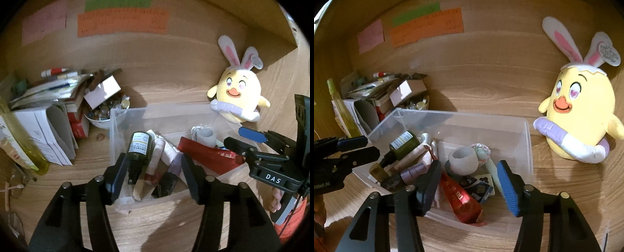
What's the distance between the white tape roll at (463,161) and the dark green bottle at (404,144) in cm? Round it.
12 cm.

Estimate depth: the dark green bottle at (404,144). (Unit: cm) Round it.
21 cm.

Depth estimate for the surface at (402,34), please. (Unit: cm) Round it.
24 cm.

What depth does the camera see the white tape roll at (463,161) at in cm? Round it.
16 cm.

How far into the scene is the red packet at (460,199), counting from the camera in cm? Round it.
12 cm.

